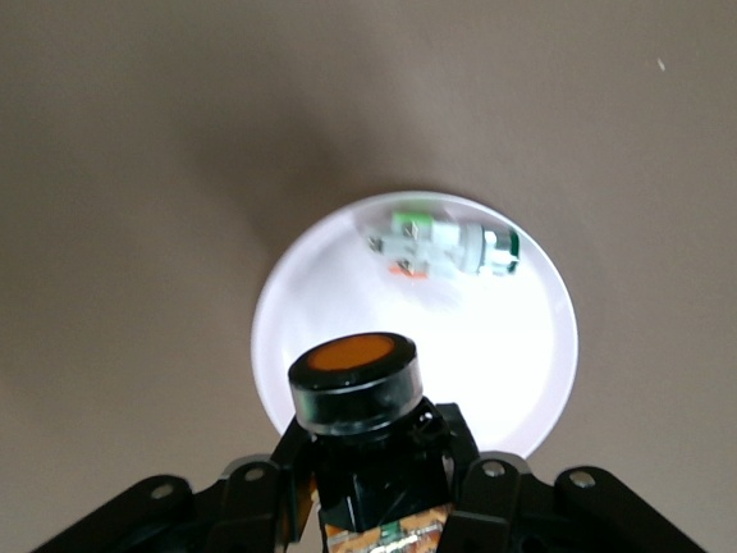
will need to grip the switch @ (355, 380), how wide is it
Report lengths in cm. about 3.3 centimetres
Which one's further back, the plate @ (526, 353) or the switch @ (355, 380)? the plate
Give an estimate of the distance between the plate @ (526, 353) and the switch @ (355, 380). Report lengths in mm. about 197 millimetres
